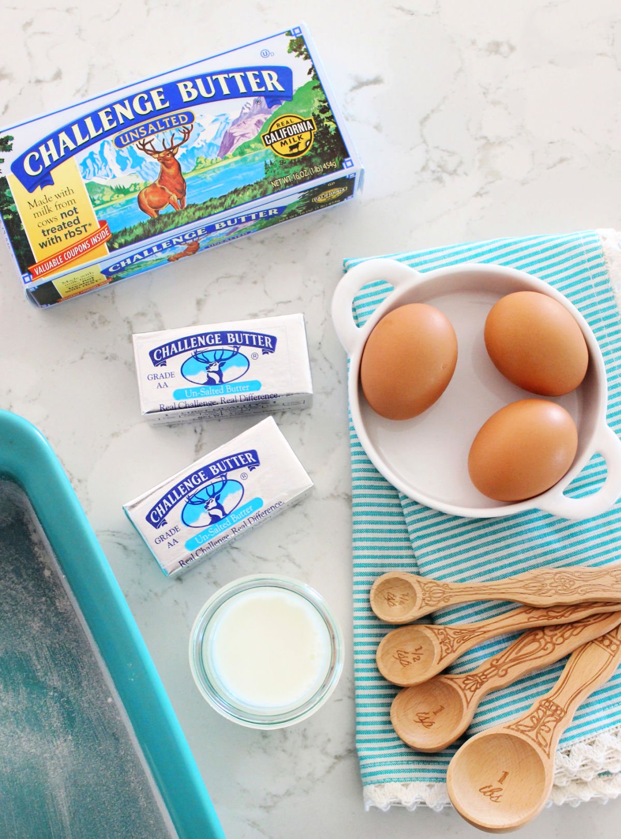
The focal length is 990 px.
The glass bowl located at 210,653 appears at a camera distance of 46.1 centimeters.
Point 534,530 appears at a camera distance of 46.7 centimeters.
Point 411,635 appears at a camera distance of 46.3 centimeters.
